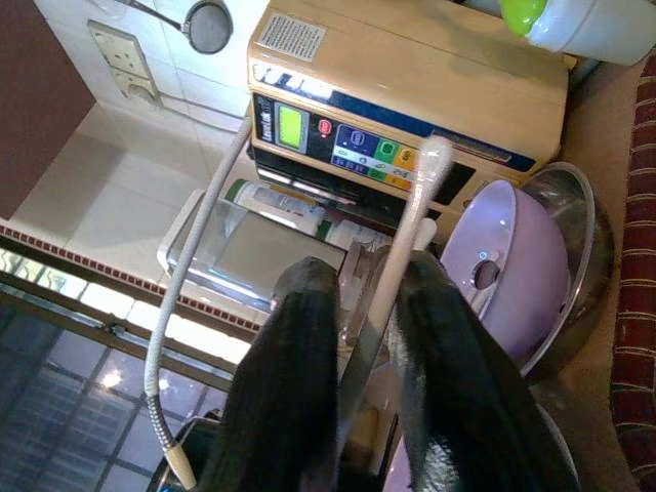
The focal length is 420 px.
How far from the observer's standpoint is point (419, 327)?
2.73 inches

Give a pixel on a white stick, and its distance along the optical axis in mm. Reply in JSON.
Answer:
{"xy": [410, 219], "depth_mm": 87}

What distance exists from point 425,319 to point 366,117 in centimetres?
31.1

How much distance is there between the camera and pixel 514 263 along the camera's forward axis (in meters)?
0.246

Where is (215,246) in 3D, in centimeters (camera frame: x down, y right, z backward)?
(0.7, -13.3, -48.6)

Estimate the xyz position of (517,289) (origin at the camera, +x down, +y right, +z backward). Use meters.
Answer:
(0.029, 0.113, -0.246)

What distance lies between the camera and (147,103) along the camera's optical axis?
2.676 ft

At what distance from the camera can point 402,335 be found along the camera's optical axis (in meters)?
0.076

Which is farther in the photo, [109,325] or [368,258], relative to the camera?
[109,325]

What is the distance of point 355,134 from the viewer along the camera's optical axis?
38.2 centimetres

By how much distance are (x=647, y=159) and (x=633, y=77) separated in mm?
82

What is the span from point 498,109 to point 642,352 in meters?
0.207

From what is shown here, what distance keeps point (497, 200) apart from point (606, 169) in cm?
7.4

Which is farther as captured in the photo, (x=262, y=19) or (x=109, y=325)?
(x=109, y=325)

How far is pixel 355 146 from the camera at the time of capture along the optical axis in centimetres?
39.7

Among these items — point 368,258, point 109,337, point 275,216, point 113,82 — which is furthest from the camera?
point 109,337

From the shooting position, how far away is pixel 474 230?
35.3cm

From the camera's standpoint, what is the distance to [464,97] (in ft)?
1.099
